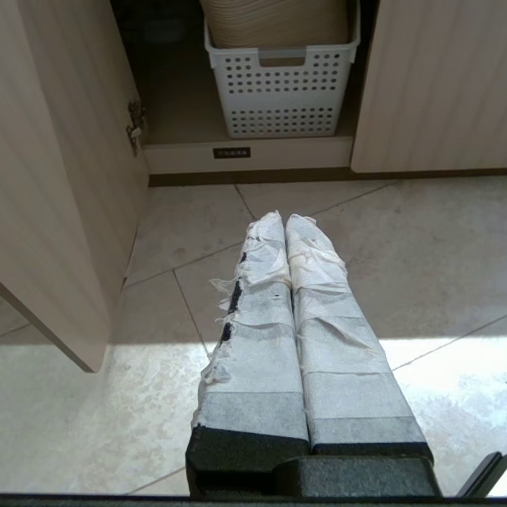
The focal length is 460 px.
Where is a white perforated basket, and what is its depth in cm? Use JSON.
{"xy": [281, 99], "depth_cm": 83.0}
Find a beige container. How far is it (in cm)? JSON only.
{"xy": [253, 23], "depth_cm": 72.6}
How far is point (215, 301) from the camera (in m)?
0.81
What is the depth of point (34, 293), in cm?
52.9
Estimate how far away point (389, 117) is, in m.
0.77
